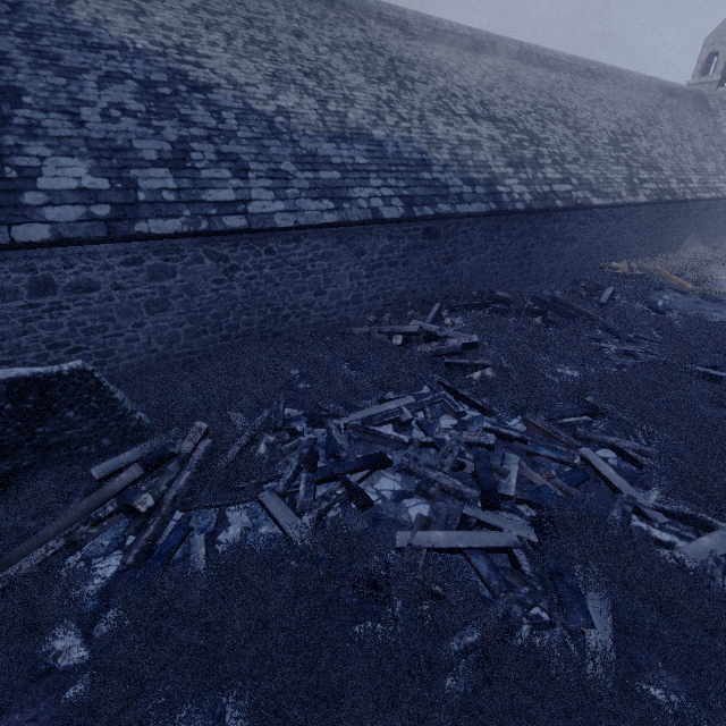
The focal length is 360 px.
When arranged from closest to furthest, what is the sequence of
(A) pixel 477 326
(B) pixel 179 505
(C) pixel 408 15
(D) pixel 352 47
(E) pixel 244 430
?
(B) pixel 179 505 < (E) pixel 244 430 < (A) pixel 477 326 < (D) pixel 352 47 < (C) pixel 408 15

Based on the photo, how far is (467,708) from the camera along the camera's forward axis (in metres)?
2.81

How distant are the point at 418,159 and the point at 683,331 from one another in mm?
8260

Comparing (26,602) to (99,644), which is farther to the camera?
(26,602)

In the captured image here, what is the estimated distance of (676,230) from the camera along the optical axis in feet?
58.0

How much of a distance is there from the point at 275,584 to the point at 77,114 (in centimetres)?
855

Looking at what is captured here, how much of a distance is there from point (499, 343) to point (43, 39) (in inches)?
433

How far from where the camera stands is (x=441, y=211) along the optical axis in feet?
31.1

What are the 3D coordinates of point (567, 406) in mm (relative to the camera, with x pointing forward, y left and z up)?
(6145, -3466, -739)

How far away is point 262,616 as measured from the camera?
10.5 ft

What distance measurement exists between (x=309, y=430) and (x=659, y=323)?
31.2 ft

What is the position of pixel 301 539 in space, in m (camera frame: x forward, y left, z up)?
(3.82, 0.65, -1.86)

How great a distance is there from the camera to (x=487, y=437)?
5.62 metres

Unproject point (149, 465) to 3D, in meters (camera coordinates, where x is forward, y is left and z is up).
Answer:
(4.68, 2.75, -1.32)

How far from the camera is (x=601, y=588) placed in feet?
11.6

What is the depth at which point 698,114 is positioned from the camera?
74.4ft

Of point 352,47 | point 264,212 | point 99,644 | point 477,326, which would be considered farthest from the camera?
point 352,47

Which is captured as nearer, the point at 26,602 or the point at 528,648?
the point at 528,648

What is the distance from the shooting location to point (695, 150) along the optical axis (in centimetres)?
1975

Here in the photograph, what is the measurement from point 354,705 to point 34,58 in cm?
1090

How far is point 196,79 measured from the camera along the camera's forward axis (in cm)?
800

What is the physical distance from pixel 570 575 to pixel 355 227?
7.59 m

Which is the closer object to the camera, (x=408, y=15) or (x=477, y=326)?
(x=477, y=326)
